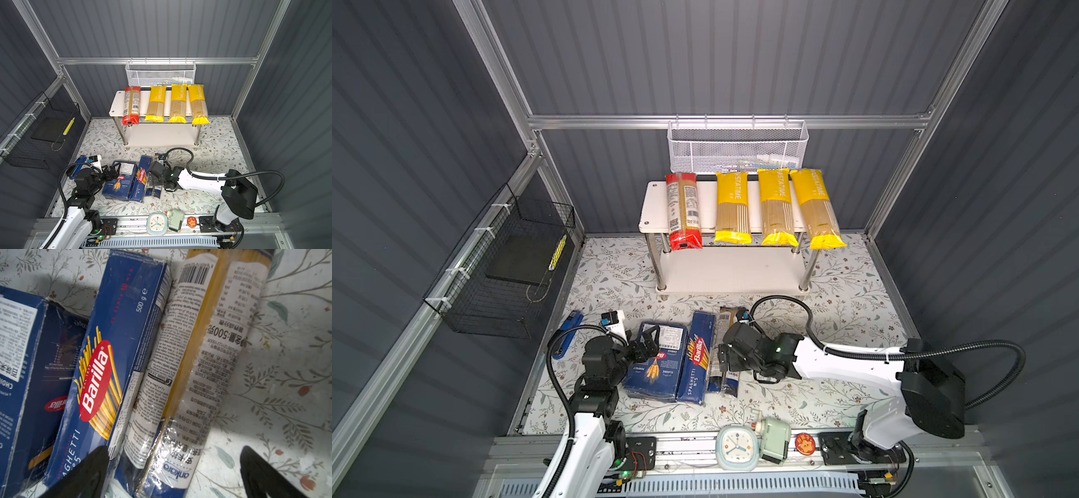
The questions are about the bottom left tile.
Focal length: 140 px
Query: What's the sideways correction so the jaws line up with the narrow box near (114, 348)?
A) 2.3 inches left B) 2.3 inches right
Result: A)
